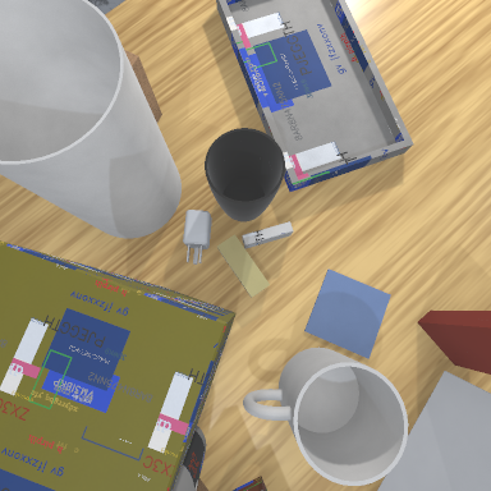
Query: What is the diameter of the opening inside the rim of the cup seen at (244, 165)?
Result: About 6.4 centimetres
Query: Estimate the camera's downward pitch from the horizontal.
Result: About 79°
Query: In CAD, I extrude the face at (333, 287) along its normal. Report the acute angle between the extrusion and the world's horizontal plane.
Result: About 90°
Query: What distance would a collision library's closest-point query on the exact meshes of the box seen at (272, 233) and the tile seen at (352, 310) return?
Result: About 5.4 centimetres
